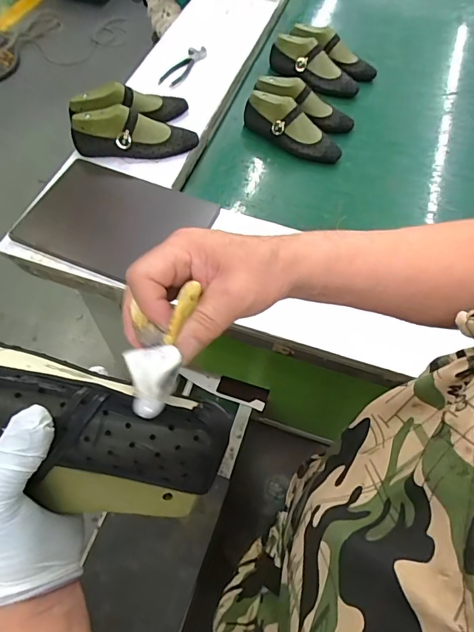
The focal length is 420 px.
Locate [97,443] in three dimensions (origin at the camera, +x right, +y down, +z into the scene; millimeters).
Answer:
(-93, 84, 281)

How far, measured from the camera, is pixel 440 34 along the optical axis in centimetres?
129.1

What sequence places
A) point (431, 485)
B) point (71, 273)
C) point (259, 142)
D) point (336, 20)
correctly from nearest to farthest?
point (431, 485)
point (71, 273)
point (259, 142)
point (336, 20)

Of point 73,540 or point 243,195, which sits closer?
point 73,540

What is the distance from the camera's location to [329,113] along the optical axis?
103.8cm

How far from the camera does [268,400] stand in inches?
45.16

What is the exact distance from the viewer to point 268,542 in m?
0.90

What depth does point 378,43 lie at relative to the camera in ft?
4.05

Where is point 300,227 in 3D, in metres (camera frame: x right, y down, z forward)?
(0.139, -0.193, 0.921)

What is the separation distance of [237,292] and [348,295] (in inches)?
4.46

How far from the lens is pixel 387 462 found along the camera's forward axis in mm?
289

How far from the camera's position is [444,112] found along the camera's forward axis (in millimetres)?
1085

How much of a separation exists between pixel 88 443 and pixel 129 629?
855 millimetres

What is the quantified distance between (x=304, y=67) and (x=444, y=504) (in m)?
1.20

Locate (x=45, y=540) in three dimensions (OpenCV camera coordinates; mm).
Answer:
(-126, 147, 279)

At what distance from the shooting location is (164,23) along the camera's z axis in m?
1.54

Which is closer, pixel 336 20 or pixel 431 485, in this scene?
pixel 431 485

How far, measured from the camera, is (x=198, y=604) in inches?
45.78

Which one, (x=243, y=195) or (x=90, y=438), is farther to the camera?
(x=243, y=195)

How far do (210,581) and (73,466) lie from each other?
113.1 centimetres

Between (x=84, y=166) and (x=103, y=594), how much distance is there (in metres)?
0.92

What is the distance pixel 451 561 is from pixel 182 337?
0.19 m

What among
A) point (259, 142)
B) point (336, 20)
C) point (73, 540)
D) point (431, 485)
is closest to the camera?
point (431, 485)
